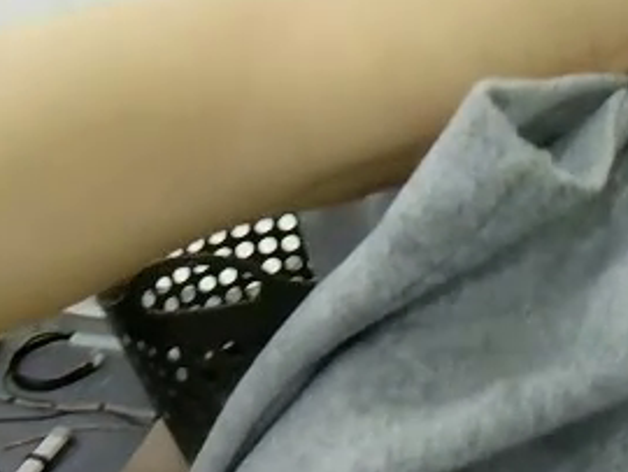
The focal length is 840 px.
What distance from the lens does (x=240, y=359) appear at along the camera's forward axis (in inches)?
21.96

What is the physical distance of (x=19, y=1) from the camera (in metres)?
2.027

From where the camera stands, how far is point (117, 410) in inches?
86.98

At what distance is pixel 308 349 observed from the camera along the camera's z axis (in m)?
0.132

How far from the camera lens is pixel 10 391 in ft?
7.681

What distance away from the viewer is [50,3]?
1995 millimetres

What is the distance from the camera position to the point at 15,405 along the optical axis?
7.484 ft
